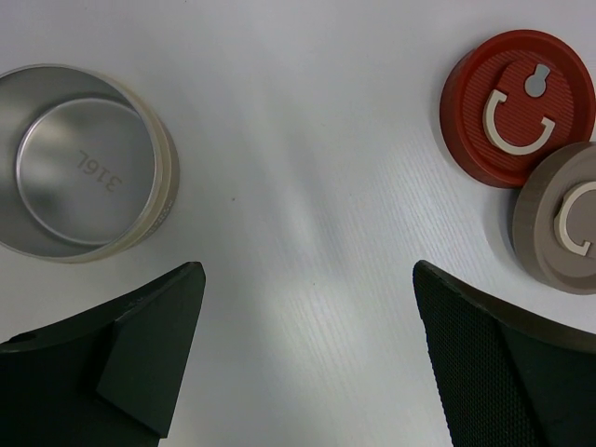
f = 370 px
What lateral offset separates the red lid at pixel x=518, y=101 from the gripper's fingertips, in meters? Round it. 0.16 meters to the right
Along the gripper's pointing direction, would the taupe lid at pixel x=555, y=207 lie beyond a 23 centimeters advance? No
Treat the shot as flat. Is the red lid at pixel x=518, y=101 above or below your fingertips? Above
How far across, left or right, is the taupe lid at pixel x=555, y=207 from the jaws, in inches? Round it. 7 inches to the right
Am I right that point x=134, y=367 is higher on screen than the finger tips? No
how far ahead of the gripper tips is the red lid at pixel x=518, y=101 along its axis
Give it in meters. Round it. 0.16 meters
